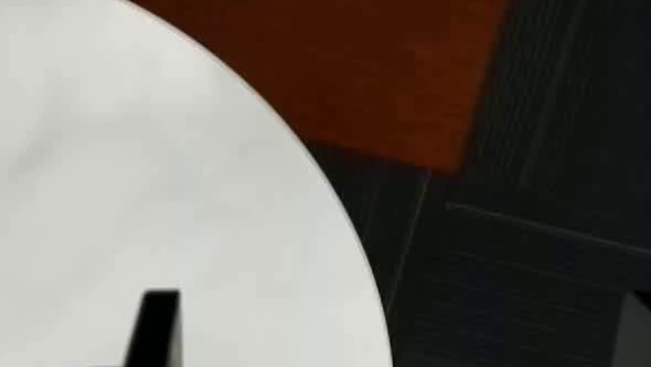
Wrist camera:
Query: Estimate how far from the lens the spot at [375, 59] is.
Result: 1.2 m
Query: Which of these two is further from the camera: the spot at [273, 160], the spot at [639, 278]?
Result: the spot at [639, 278]
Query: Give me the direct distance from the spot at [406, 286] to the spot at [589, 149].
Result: 0.4 m
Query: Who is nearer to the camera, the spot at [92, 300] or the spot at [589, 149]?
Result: the spot at [92, 300]
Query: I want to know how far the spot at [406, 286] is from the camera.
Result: 1.5 m
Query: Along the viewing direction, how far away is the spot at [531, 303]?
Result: 1.6 m
